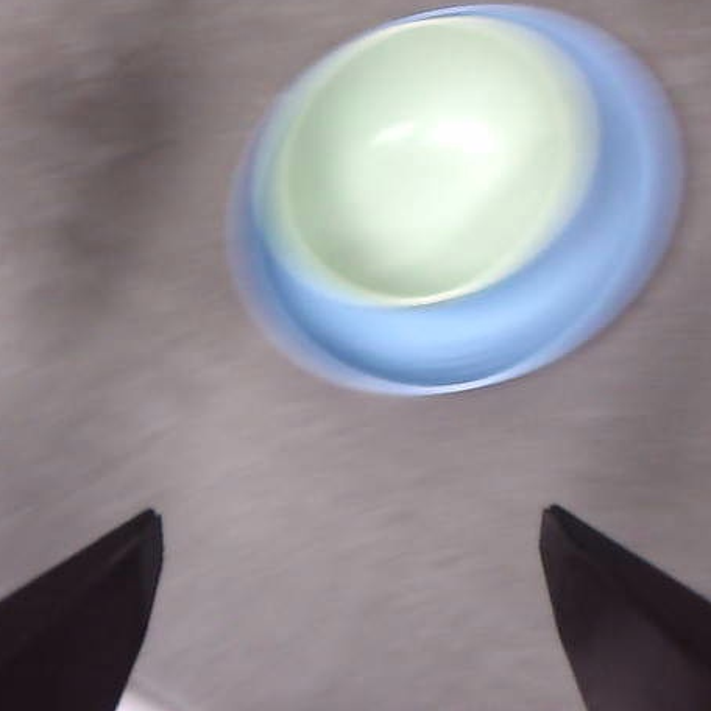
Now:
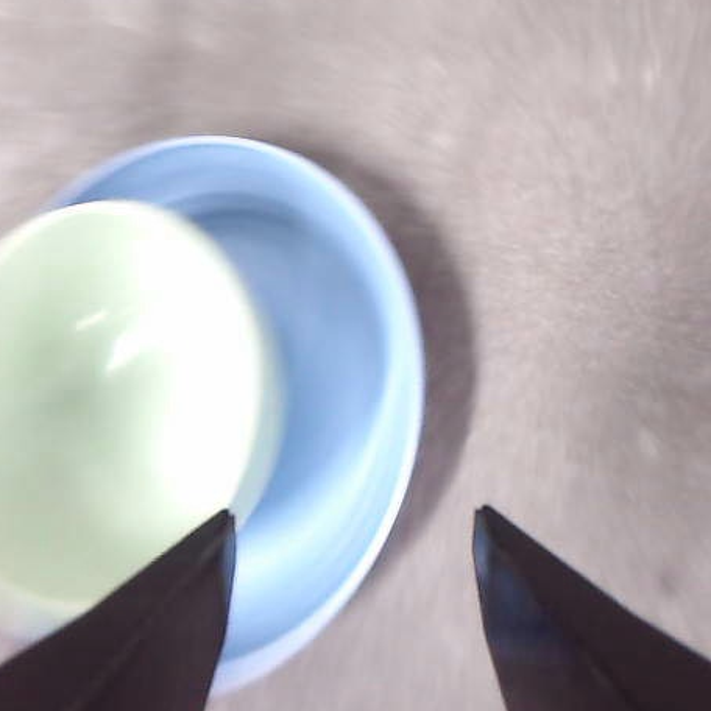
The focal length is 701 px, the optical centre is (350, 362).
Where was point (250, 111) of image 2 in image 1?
out of view
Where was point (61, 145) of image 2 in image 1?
out of view
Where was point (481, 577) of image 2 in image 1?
on the gripper
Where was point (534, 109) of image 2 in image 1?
out of view
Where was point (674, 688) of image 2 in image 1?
on the gripper
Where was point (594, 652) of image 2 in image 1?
on the gripper
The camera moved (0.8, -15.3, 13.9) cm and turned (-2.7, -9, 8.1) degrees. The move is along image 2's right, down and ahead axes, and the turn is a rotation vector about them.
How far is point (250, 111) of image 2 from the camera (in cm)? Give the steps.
Same point in image 1: out of view, so can't triangulate
Depth ~ 29.0 cm
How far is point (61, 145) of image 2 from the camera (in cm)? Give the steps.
Same point in image 1: out of view, so can't triangulate
Depth ~ 33.1 cm
